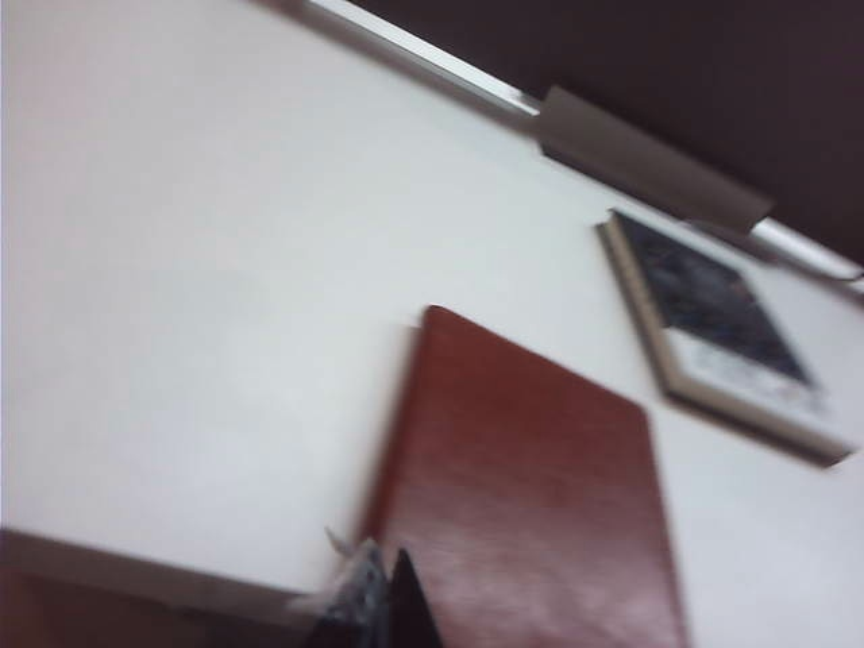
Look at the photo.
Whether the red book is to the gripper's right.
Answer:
Yep.
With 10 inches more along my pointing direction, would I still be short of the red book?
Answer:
Nope.
